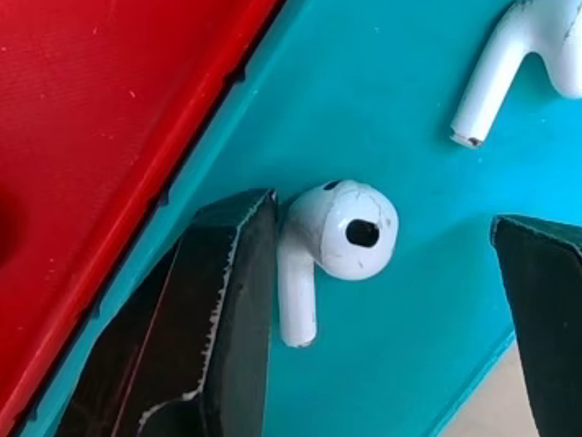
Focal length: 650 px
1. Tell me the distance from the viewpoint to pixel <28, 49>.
Pixel <28, 49> has a depth from the camera of 89 mm.
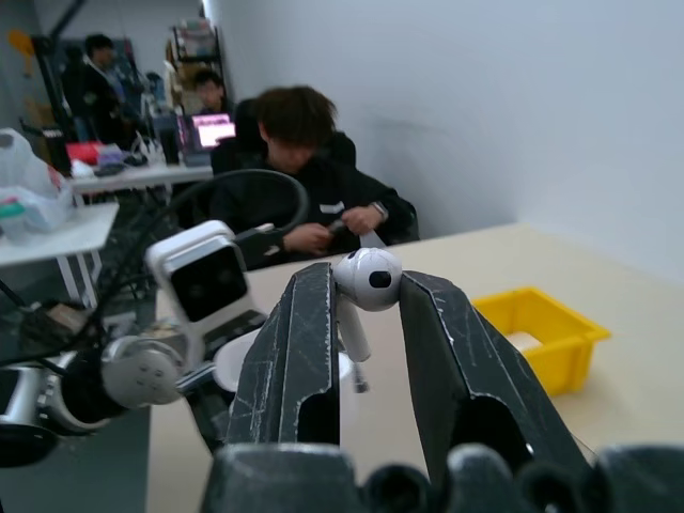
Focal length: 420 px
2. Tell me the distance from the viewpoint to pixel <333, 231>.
Pixel <333, 231> has a depth from the camera of 1188 mm.
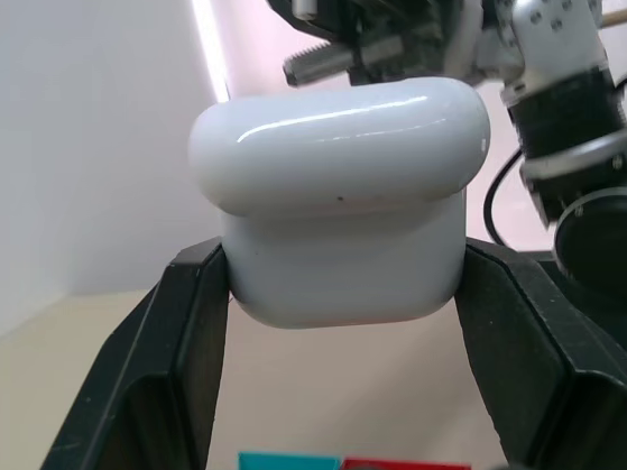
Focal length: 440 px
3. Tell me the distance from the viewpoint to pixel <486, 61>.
Pixel <486, 61> has a depth from the camera of 262 mm.
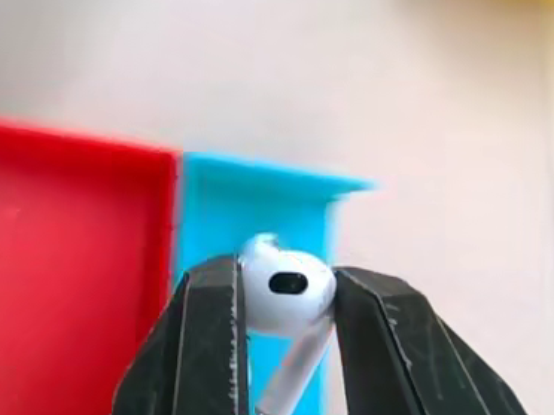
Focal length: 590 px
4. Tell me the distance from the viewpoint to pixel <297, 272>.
Pixel <297, 272> has a depth from the camera of 94 mm.
